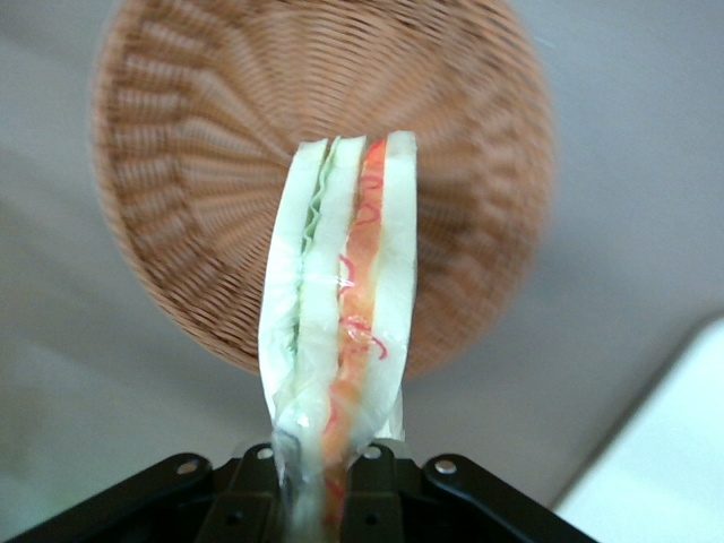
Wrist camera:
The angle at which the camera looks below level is 68°.
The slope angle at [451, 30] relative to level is 65°.
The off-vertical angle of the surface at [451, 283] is 39°.
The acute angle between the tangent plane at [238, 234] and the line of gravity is 89°.
